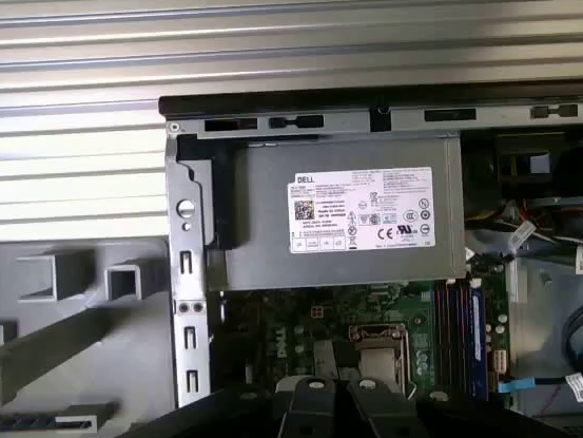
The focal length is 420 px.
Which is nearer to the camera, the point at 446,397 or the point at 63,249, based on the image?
the point at 446,397

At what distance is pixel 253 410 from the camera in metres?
0.100

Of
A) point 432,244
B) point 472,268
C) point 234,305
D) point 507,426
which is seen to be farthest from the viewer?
point 472,268

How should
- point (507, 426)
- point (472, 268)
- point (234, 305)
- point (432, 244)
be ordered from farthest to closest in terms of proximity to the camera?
point (472, 268), point (234, 305), point (432, 244), point (507, 426)

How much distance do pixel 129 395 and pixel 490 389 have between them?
322mm

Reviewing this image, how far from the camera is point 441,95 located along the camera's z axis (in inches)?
8.30

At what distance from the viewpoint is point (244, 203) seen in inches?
8.79

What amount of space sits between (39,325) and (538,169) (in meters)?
0.413

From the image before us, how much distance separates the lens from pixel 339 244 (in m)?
0.223

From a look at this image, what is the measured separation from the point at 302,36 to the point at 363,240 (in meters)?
0.233

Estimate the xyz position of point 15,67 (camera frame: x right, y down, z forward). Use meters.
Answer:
(-0.251, -0.138, 0.383)

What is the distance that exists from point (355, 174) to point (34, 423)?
357 millimetres

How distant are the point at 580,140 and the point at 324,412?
0.257m

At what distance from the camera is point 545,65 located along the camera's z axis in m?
0.368

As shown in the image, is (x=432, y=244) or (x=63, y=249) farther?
(x=63, y=249)

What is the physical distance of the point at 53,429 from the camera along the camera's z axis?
0.353 metres

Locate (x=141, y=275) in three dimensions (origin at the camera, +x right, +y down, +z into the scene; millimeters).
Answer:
(-123, 47, 342)

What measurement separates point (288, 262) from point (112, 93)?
263 mm

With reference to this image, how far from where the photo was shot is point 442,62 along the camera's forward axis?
0.371m

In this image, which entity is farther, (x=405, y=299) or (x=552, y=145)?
(x=405, y=299)

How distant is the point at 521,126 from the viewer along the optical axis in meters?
0.213

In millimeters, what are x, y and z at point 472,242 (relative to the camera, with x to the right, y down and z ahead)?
(164, 21, 371)

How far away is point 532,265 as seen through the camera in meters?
0.358
